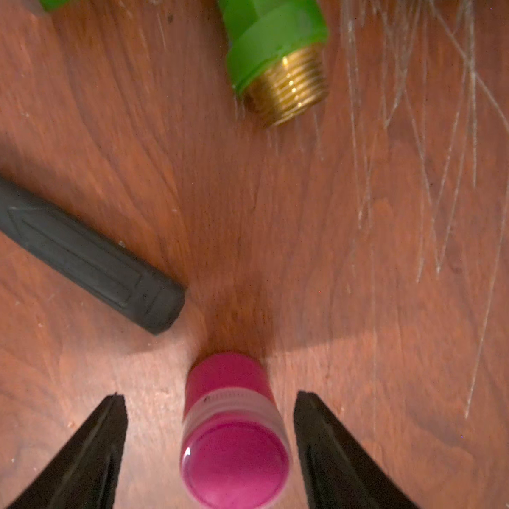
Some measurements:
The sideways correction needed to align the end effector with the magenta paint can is 5 millimetres right.
